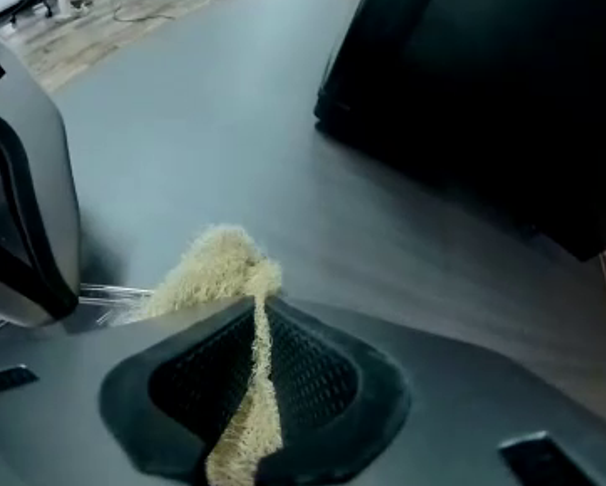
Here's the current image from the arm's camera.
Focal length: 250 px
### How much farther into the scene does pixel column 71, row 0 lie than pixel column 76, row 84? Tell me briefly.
650 mm.

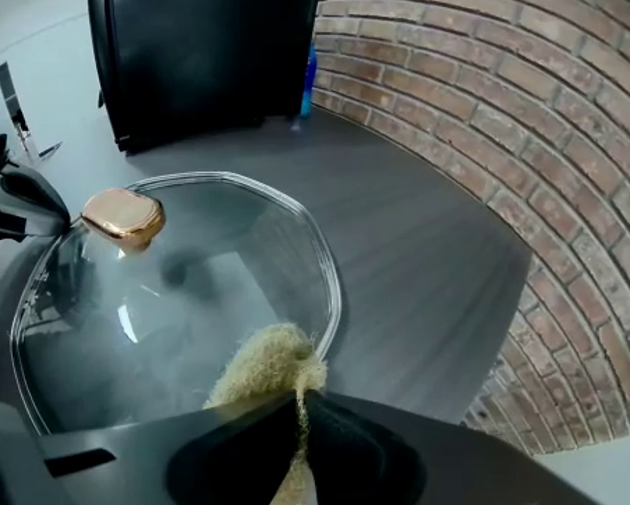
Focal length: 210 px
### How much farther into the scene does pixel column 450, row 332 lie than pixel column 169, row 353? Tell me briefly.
52 mm.

